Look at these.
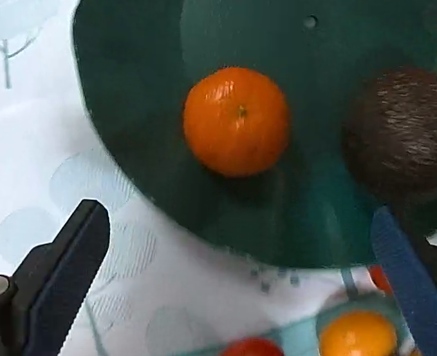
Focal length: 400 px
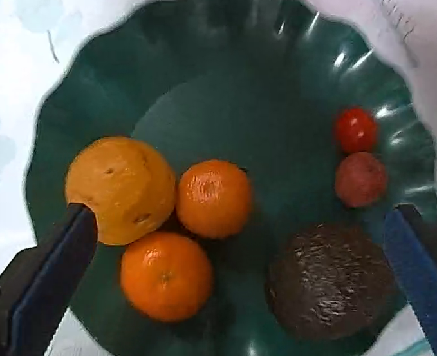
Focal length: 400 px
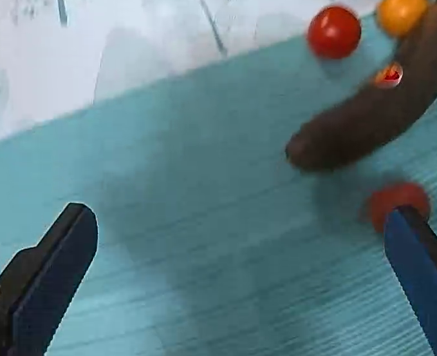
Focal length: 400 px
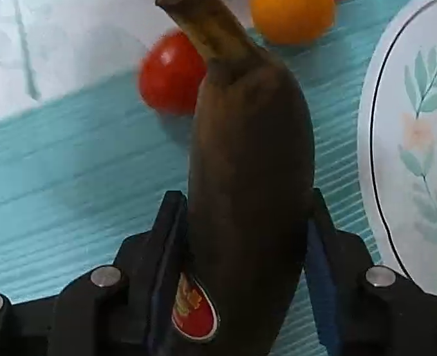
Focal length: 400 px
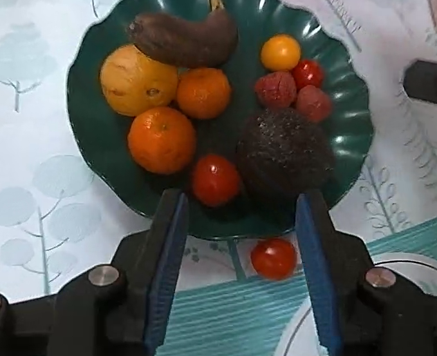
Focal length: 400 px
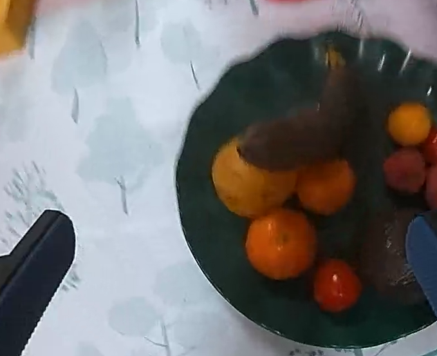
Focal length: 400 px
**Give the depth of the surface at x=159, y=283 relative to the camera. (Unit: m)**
0.274 m.

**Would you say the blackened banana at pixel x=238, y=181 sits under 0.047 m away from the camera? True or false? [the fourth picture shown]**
False.

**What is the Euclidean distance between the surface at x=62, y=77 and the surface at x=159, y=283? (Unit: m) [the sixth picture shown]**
0.208 m.

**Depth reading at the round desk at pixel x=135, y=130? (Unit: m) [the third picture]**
0.227 m.

